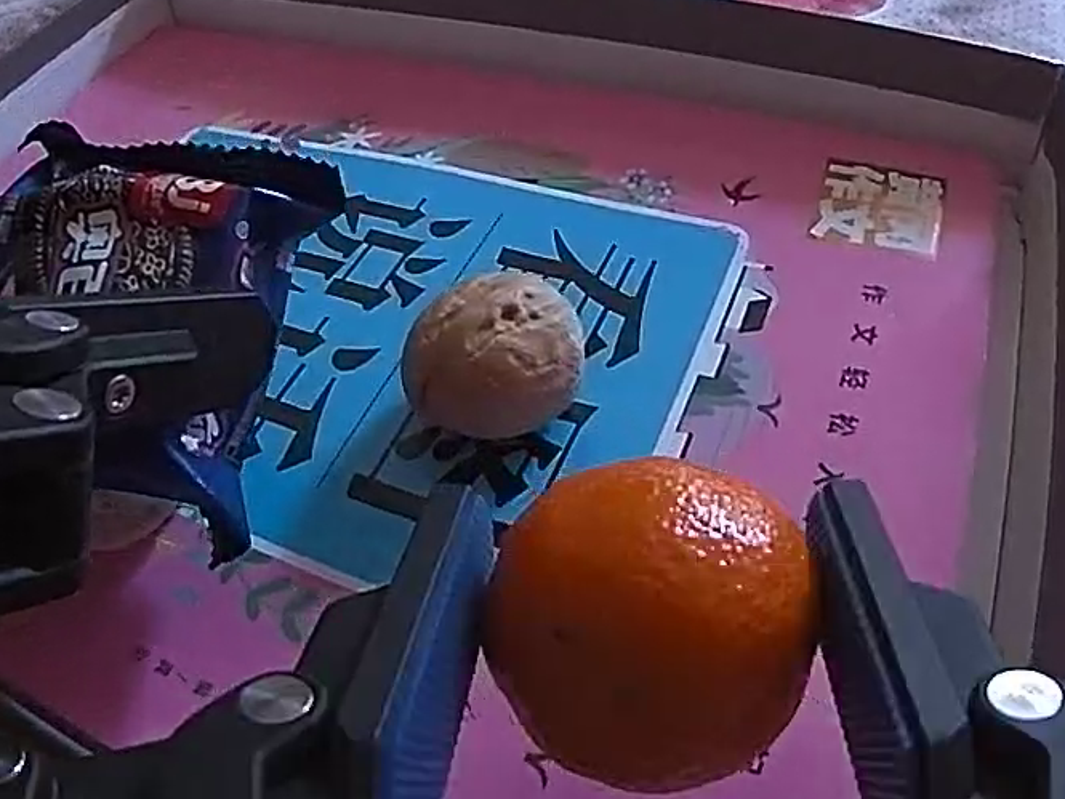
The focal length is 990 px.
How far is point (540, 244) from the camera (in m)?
0.23
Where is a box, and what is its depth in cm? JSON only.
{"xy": [907, 325], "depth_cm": 20.6}
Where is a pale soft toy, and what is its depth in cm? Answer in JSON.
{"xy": [498, 348], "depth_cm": 17.1}
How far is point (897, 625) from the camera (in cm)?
8.7
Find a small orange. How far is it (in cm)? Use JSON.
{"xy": [649, 601], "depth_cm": 9.8}
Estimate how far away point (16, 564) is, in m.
0.07
